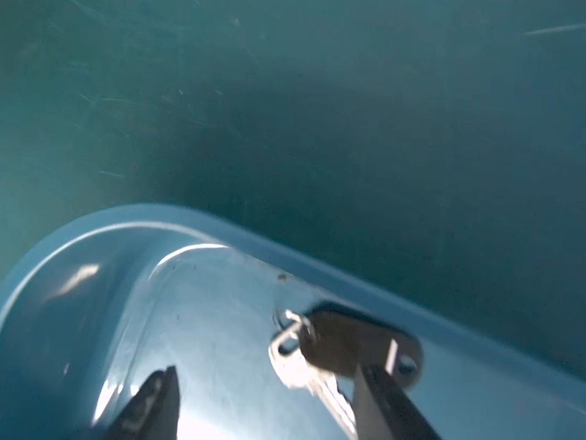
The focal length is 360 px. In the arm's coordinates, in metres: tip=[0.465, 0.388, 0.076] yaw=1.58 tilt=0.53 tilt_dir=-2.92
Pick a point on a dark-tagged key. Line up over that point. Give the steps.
Dark-tagged key: at (351, 340)
Where the gripper would land: (286, 335)
Offset right in the image ≈ 0.027 m
Offset up in the image ≈ -0.001 m
Image right, in the arm's axes = (cos(yaw), sin(yaw)) = (cos(1.58), sin(1.58)) = (-0.009, 1.000)
Image up, in the arm's axes = (-sin(yaw), cos(yaw)) = (-1.000, -0.009)
Move = offset right × image right + offset up × image up = 0.027 × (-0.009, 1.000) + (-0.001) × (-1.000, -0.009) = (0.001, 0.027) m
Goal = tip + move = (0.465, 0.388) + (0.001, 0.027) = (0.466, 0.415) m
Length of the move = √(0.001² + 0.027²) = 0.027 m
Lined up before the move (within 0.02 m)? 0.027 ≥ 0.02, so no
